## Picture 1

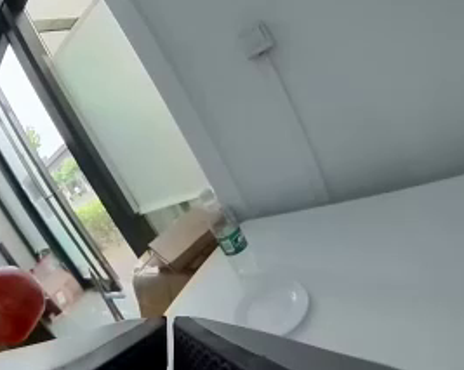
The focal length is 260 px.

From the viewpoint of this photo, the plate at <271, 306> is 48.7 cm away.
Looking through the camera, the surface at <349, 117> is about 70.1 cm away.
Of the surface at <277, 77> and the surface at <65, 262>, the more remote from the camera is the surface at <65, 262>.
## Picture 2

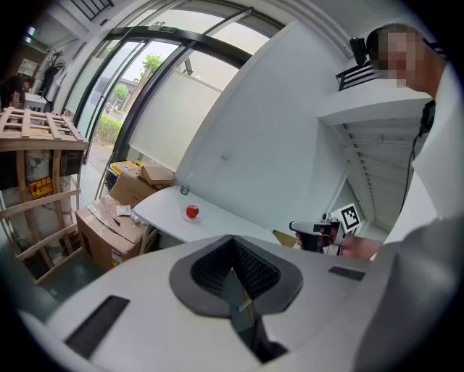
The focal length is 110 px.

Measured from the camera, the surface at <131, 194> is 68.1 cm away.
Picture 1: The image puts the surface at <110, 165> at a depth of 155.6 cm.
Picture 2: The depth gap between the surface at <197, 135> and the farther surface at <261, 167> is 20.4 cm.
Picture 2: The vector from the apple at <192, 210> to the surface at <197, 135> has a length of 71.9 cm.
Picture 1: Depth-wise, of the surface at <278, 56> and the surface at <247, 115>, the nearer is the surface at <278, 56>.
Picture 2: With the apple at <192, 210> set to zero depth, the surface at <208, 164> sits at 42.4 cm.
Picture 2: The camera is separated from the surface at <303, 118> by 112.1 cm.
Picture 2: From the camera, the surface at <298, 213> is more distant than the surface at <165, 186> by 59.7 cm.
